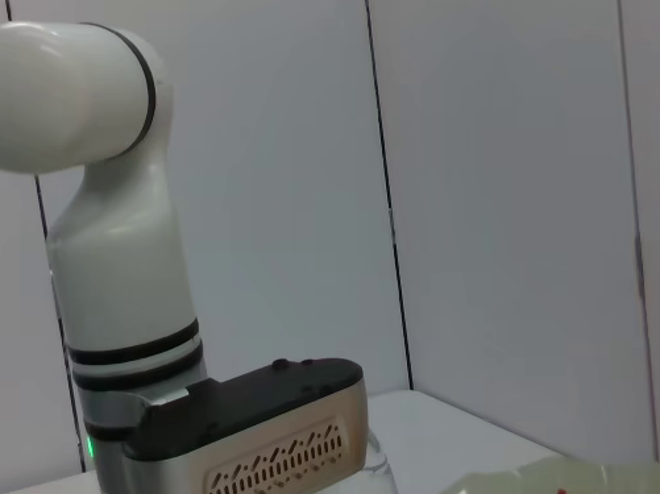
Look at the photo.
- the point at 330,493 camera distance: 45 cm
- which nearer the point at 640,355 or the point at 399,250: the point at 640,355
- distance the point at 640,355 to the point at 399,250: 38 cm
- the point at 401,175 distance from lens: 95 cm
